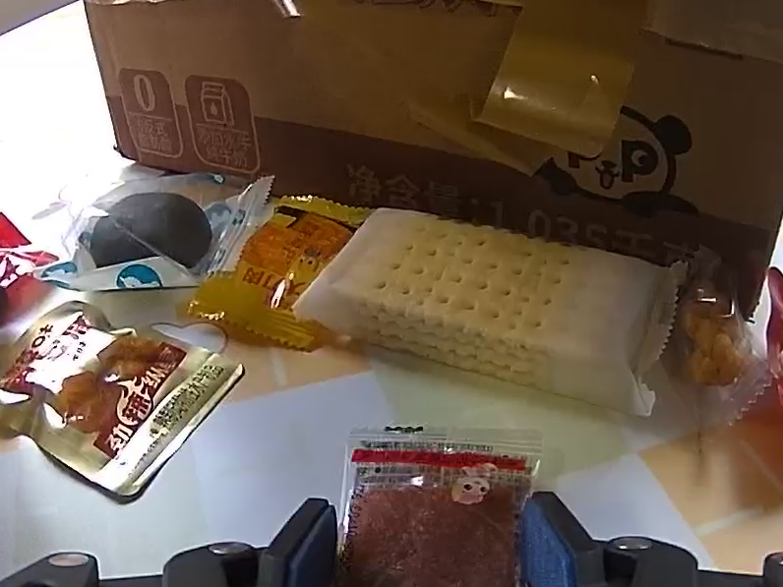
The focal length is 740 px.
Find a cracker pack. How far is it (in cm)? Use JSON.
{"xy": [481, 304], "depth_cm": 20.8}
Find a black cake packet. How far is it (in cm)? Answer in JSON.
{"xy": [151, 235], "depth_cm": 23.4}
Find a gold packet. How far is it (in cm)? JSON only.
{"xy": [107, 392], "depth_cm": 20.8}
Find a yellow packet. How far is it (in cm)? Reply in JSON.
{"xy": [284, 274], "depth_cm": 23.6}
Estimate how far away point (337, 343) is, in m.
0.226
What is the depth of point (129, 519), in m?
0.177
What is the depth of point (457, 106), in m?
0.223
